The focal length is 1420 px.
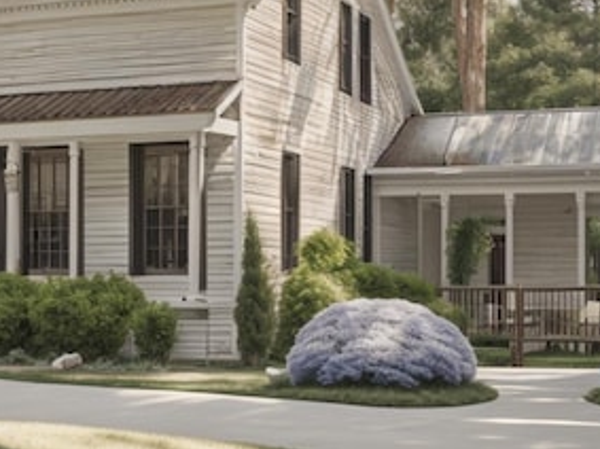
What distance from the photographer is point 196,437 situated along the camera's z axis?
1088 cm

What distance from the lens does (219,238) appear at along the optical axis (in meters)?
20.0

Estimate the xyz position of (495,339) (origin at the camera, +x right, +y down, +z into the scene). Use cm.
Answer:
(340, 202, 2551)

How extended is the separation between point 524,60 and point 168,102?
27.1m

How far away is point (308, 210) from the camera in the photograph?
23.0 meters

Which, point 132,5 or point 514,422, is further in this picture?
point 132,5

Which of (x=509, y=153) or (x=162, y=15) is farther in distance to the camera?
(x=509, y=153)

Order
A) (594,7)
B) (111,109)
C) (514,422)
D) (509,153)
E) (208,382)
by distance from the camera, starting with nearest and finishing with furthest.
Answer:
(514,422)
(208,382)
(111,109)
(509,153)
(594,7)

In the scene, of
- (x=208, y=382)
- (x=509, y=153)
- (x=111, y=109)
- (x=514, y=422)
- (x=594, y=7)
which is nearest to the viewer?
(x=514, y=422)

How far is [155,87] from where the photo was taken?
2011 centimetres

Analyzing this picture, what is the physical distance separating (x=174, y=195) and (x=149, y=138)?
2.96 ft

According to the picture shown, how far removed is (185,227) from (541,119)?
9.93 m

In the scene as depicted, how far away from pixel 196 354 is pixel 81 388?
4.90 meters

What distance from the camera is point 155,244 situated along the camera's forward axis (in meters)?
20.4

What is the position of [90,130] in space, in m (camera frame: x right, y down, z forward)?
(-2.87, -1.29, 19.24)

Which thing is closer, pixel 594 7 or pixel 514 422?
pixel 514 422

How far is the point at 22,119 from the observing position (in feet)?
64.4

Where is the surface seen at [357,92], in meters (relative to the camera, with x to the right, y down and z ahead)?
(1.03, -2.40, 25.83)

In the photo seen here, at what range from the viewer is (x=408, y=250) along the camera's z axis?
92.4 feet

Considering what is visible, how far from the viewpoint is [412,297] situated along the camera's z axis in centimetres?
2209

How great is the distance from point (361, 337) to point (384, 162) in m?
12.7

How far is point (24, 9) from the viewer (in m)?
20.9

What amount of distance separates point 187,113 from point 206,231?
6.94ft
